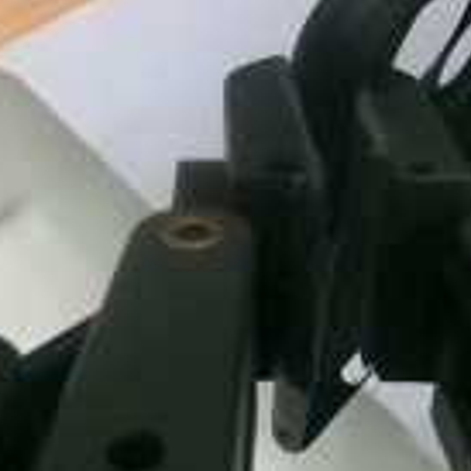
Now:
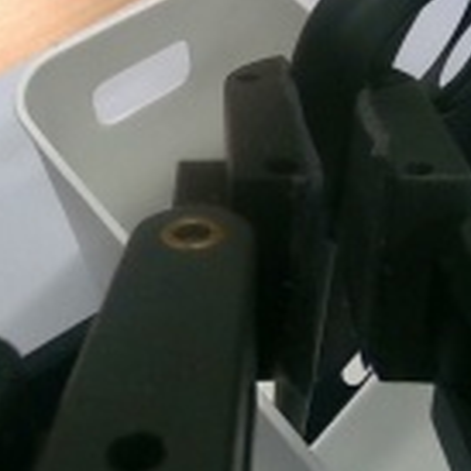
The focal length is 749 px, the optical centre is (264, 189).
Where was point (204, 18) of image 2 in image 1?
out of view
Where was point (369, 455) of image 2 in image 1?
hidden
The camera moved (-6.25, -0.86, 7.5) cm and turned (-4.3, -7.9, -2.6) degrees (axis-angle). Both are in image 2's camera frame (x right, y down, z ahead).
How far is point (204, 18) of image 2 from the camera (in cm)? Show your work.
Same point in image 1: out of view, so can't triangulate
Depth by eye ≈ 25.7 cm
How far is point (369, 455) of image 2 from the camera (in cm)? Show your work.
Same point in image 1: hidden, so can't triangulate
Depth by eye ≈ 25.3 cm
